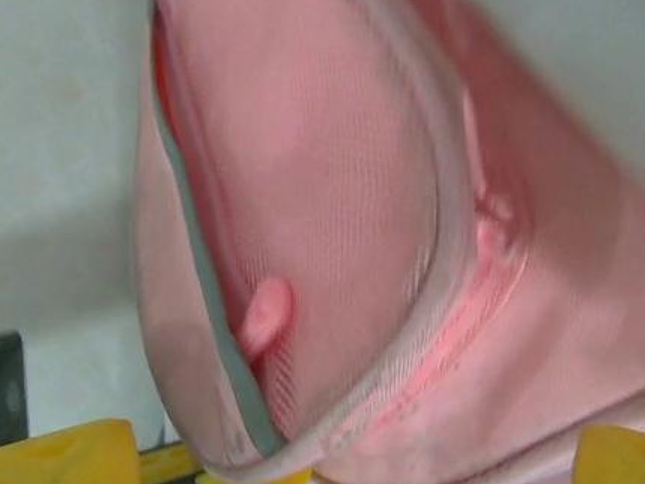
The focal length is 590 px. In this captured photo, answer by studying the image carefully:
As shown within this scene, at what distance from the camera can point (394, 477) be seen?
0.17 metres

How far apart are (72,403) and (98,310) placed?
0.10 m

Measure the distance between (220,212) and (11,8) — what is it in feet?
1.83

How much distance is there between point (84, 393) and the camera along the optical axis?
67.1 cm

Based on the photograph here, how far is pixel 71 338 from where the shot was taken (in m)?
0.66

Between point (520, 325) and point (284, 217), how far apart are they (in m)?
0.07

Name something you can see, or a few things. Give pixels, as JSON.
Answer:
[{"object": "grey-green band", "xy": [221, 331]}]

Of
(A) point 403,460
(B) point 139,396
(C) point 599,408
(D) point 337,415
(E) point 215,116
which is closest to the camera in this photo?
(C) point 599,408

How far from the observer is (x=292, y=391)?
0.472ft

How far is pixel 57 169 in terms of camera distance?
64.2cm

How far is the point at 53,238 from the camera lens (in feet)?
2.11

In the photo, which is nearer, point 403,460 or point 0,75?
point 403,460

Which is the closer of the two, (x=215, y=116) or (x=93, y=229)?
(x=215, y=116)

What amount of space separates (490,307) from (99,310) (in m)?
0.62

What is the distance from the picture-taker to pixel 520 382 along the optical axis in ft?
0.41

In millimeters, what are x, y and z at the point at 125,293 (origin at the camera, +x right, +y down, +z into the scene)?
(-224, 59, 690)

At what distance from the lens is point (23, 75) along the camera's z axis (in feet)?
2.03

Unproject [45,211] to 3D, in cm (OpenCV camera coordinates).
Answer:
(-29.2, -3.3, 63.8)
